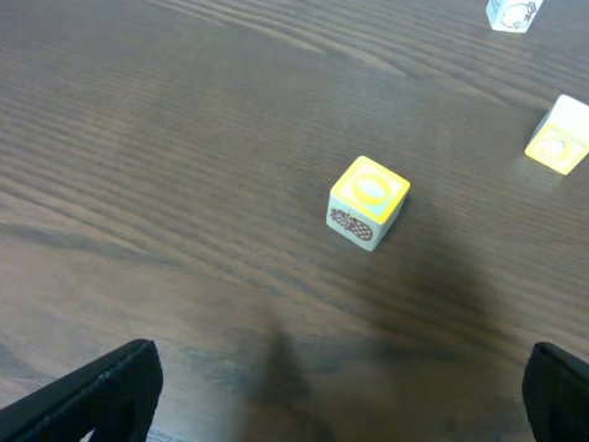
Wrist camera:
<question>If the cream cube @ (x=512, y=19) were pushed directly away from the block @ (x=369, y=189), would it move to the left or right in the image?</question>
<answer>Right</answer>
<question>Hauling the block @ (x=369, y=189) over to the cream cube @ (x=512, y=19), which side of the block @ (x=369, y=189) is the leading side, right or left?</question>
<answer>Right</answer>
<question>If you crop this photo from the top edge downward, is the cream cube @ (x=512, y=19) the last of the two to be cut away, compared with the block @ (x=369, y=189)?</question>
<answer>No</answer>
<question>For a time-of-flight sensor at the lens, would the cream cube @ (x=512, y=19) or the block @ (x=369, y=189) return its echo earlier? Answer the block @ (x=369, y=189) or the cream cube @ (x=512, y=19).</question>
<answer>The block</answer>
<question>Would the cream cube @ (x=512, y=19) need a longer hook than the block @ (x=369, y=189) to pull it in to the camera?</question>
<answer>Yes</answer>
